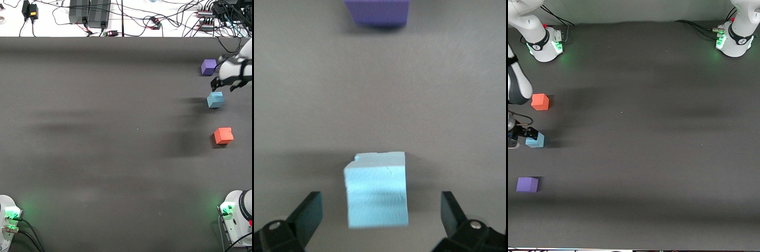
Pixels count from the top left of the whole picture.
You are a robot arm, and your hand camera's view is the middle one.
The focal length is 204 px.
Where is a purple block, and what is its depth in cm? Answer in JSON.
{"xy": [377, 11], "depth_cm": 20.7}
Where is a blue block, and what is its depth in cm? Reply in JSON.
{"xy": [376, 192], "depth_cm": 18.3}
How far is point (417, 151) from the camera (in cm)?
25.1
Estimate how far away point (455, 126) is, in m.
0.25
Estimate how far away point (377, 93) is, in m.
0.24
